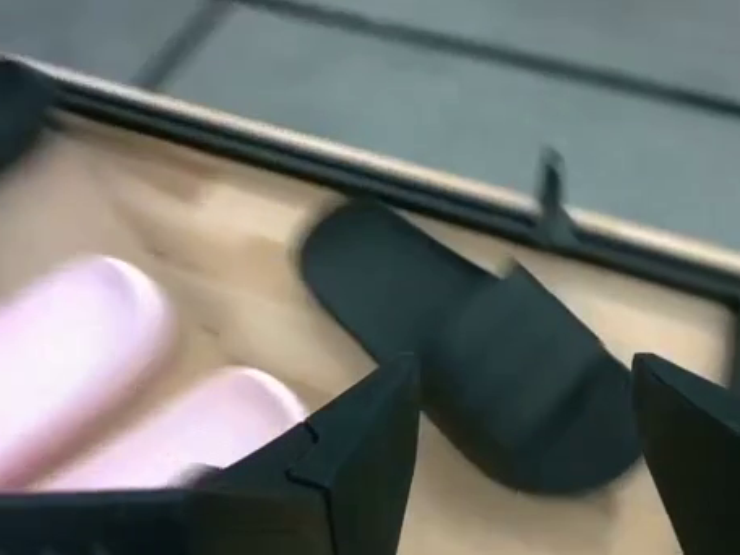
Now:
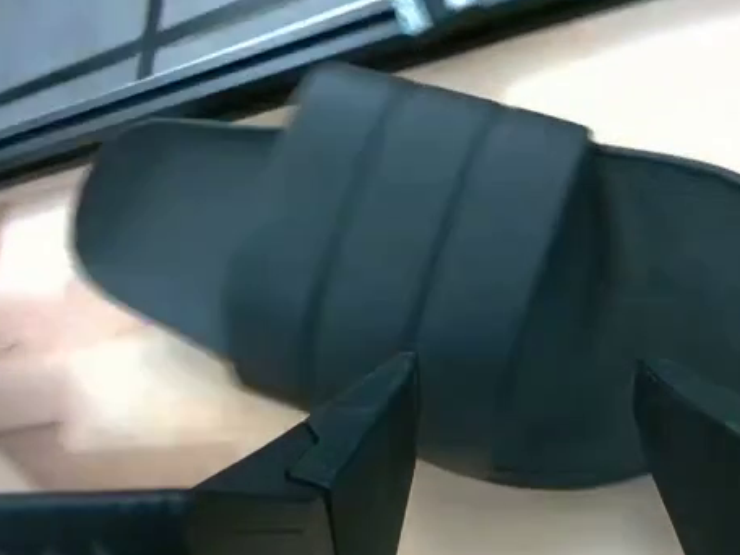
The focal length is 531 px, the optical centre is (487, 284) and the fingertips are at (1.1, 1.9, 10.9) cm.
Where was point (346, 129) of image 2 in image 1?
[517, 300]
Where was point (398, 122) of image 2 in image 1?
[535, 307]
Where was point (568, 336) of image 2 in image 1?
[562, 427]
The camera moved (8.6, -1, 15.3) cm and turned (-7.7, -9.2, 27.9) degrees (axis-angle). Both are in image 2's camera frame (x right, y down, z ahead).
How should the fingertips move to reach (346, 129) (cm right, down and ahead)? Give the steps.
Same point in image 1: (517, 300)
Lens distortion: small
Corrected for the turn = (517, 300) rotated by (7.7, 9.2, -27.9) degrees = (588, 193)
Shift in x = 588 - 346 = 242 px
Pixels from centre = 588 - 487 = 101 px
Depth = (focal length × move right - pixels from centre × move ahead) / shift = (531 × 8.6 - 101 × 15.3) / 242 = (4566.6 - 1545.3) / 242 = 3021.3 / 242 = 12.5 cm
Right of the camera = (x - centre x) × depth / focal length = (346 - 487) × 12.5 / 531 = -3.3 cm
Down from the camera = (y - centre y) × depth / focal length = (129 - 284) × 12.5 / 531 = -3.6 cm
From the fingertips = (right, down, depth) - fingertips = (-3.3, -3.6, 12.5) - (1.1, 1.9, 10.9) = (-4.4, -5.5, 1.6) cm
Would closing now pinch that exact spot? no
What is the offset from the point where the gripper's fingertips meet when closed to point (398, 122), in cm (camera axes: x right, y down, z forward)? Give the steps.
Same point in image 1: (535, 307)
Lens distortion: small
Corrected for the turn = (535, 307) rotated by (7.7, 9.2, -27.9) degrees = (608, 191)
Shift in x = 608 - 398 = 210 px
Pixels from centre = 608 - 487 = 121 px
Depth = (focal length × move right - pixels from centre × move ahead) / shift = (531 × 8.6 - 121 × 15.3) / 210 = (4566.6 - 1851.3) / 210 = 2715.3 / 210 = 12.9 cm
Right of the camera = (x - centre x) × depth / focal length = (398 - 487) × 12.9 / 531 = -2.2 cm
Down from the camera = (y - centre y) × depth / focal length = (122 - 284) × 12.9 / 531 = -3.9 cm
From the fingertips = (right, down, depth) - fingertips = (-2.2, -3.9, 12.9) - (1.1, 1.9, 10.9) = (-3.3, -5.8, 2.0) cm
Would closing now pinch that exact spot? no
